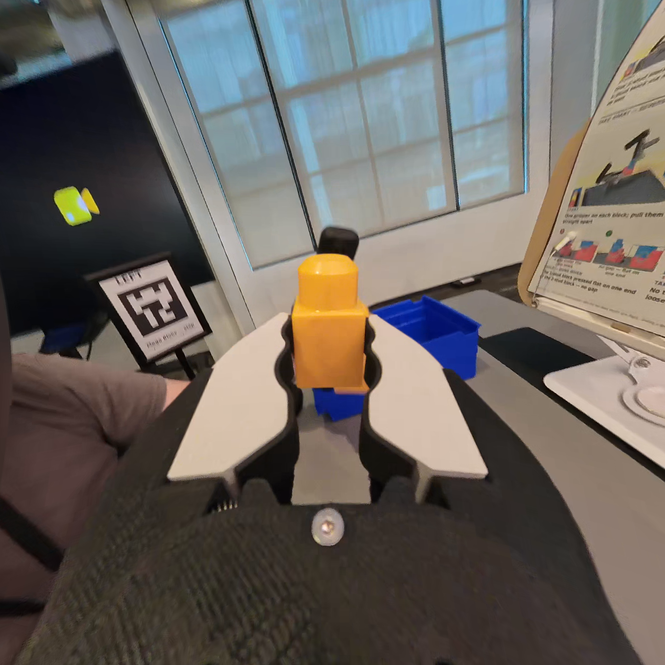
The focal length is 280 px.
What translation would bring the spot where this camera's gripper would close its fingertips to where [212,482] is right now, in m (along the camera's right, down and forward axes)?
(-0.025, 0.039, -0.084)

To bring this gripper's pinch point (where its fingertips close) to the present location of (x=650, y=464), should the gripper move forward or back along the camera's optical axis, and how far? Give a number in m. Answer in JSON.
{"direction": "forward", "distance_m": 0.147}

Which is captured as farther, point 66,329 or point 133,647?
point 66,329

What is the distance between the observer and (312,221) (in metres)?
2.858

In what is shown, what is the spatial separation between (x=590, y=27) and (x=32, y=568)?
3886 millimetres

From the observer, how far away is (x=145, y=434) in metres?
0.072

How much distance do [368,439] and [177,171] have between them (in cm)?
284.1

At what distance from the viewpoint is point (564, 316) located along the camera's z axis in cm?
33.3

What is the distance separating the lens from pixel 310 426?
1.614 ft

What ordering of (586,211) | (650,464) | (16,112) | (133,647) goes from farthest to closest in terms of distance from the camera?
(16,112), (586,211), (650,464), (133,647)

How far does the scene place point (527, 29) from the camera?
7.844ft

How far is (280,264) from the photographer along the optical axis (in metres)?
2.904

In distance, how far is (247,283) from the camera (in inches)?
115.44

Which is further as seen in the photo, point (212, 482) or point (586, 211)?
point (586, 211)

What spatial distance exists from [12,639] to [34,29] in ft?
11.978

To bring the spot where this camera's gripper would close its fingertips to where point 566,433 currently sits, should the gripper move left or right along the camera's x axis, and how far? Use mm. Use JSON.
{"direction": "right", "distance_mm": 294}

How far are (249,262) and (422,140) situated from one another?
2.071 m

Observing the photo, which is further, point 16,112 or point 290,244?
point 290,244

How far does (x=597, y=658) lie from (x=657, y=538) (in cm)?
34.2

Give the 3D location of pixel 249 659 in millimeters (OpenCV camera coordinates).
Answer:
(-11, 43, 37)

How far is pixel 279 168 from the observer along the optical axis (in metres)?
2.666

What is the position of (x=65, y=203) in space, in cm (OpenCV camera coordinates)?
(-123.5, -59.8, 128.9)

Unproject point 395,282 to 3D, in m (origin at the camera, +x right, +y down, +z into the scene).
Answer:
(0.697, -0.548, 3.075)

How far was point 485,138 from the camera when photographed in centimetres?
272.8

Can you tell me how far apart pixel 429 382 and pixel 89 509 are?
17.75 inches

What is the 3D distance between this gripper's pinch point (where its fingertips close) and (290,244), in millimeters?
2940

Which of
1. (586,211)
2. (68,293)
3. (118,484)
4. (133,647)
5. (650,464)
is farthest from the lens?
(68,293)
